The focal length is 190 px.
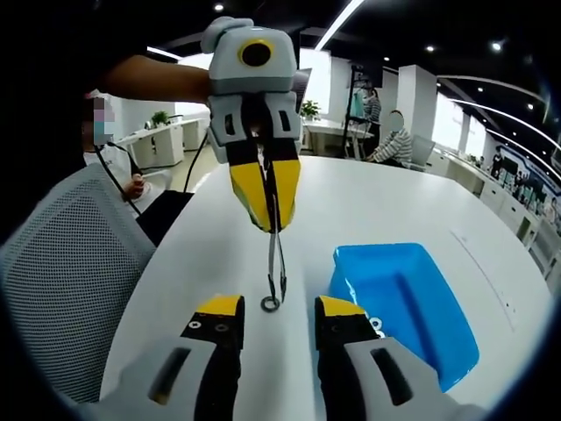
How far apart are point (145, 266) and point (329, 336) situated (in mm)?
259

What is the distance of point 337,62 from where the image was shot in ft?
9.94

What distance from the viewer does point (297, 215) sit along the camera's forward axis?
0.32 m

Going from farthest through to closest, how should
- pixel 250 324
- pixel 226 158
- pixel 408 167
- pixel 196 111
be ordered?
pixel 196 111
pixel 408 167
pixel 250 324
pixel 226 158

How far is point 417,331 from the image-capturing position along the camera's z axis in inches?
5.06

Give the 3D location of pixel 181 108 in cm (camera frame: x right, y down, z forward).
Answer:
(-238.8, -253.2, 342.4)

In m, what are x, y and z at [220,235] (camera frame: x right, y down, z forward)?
(-0.090, 0.031, 0.261)

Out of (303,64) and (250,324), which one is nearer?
(250,324)

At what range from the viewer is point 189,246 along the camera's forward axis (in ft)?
0.78

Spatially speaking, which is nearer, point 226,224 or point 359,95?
point 226,224

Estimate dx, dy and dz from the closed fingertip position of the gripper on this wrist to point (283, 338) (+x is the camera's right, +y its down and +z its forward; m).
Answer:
(-0.002, 0.052, 0.017)

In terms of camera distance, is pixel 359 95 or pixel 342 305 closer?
pixel 342 305

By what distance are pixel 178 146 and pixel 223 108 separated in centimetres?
351.9

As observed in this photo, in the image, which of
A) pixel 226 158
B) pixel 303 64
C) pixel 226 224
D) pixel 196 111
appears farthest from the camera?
pixel 196 111

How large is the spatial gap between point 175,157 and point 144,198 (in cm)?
272.6

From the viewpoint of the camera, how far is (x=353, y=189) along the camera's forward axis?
1.417 ft

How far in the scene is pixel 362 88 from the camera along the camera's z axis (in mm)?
1404

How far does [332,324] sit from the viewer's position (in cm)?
7.4

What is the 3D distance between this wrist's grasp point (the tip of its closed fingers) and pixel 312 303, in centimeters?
6.5

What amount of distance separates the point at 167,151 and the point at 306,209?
10.980 feet

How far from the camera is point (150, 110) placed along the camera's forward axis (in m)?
2.87

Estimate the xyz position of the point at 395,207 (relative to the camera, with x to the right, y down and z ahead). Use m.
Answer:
(0.260, -0.016, 0.366)

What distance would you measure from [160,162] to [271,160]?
362.7cm

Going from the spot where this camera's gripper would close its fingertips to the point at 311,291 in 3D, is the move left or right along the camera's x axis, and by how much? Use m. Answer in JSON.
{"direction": "right", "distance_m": 0.029}

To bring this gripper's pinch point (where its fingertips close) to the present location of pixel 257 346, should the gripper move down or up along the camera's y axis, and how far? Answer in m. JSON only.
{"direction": "down", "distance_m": 0.055}

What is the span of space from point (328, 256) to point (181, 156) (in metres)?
3.61

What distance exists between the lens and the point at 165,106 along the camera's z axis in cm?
307.4
